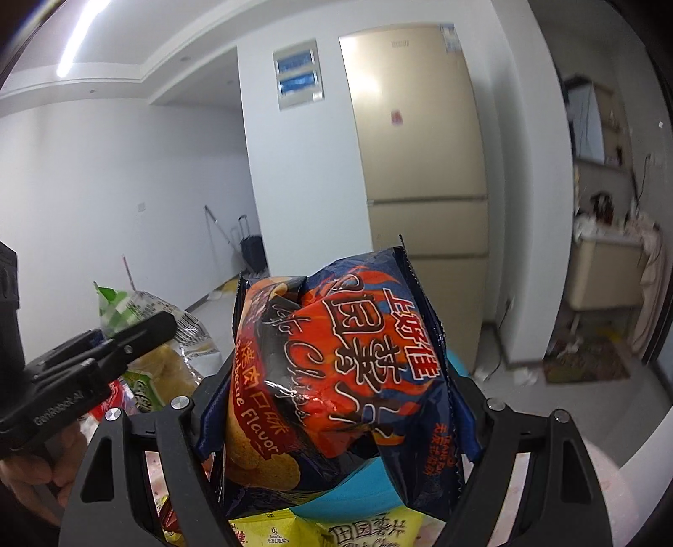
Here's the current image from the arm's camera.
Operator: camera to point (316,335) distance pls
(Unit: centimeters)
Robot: 8.7 cm, roughly.
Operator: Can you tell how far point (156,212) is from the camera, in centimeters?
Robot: Depth: 214.0 cm.
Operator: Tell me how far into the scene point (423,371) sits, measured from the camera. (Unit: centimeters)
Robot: Somewhere near 7.9 cm.
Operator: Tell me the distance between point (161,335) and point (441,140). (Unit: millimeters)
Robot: roughly 1078 mm
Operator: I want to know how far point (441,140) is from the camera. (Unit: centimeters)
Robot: I'd estimate 86.1 cm.
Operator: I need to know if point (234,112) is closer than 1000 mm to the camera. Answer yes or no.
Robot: no
